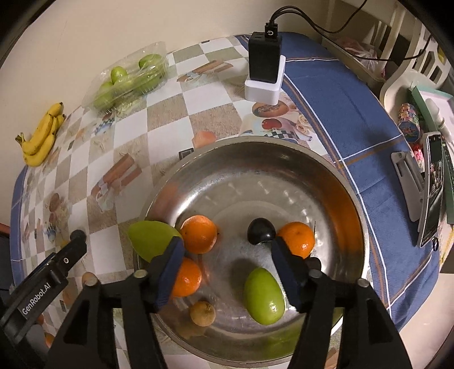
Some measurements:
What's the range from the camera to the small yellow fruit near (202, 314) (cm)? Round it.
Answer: roughly 14 centimeters
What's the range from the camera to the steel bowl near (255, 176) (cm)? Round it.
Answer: roughly 19 centimeters
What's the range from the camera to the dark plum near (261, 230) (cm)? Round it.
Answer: roughly 15 centimeters
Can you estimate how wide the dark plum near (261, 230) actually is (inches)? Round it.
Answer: roughly 1 inch
